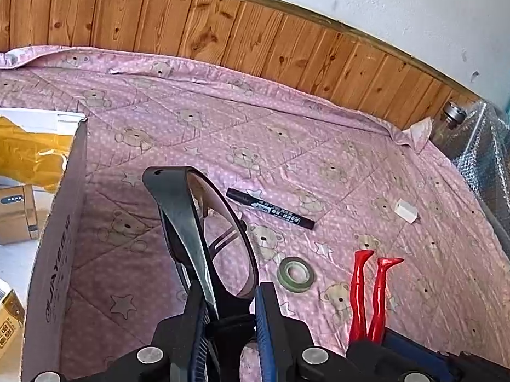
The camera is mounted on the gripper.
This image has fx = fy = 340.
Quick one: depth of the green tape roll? In this image, the depth of the green tape roll is roughly 16.3 inches.
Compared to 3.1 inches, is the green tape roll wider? No
